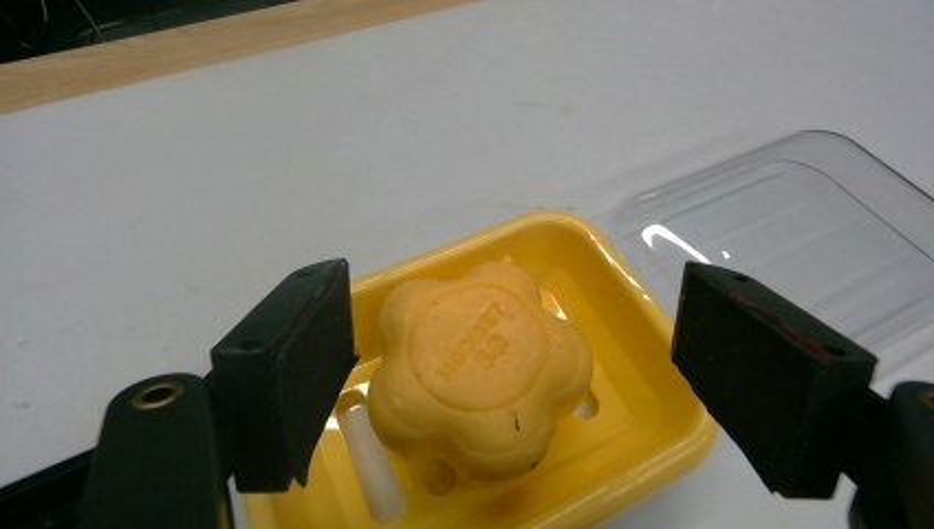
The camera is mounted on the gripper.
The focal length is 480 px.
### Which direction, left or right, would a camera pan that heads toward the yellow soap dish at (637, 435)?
right

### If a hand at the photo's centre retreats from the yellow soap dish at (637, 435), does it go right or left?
left

